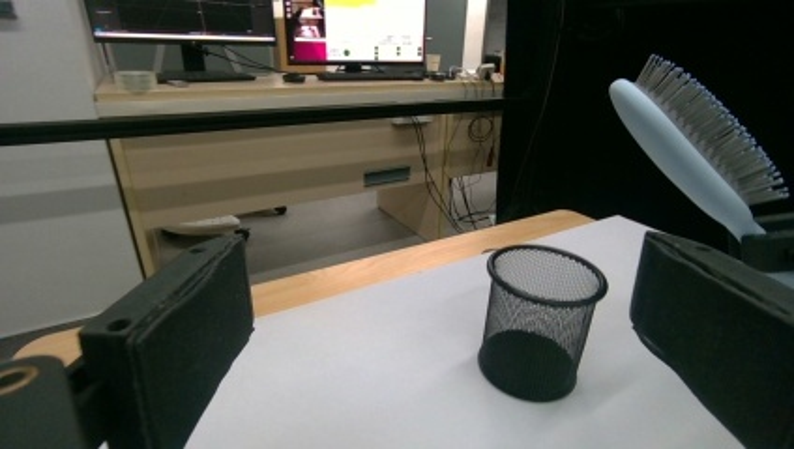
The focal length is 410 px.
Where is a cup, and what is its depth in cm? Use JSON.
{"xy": [549, 287], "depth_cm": 35.0}
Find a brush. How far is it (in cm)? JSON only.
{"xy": [688, 131], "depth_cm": 23.9}
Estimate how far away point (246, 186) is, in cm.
140.3
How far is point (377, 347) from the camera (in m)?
0.376
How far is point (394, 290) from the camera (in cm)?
46.3
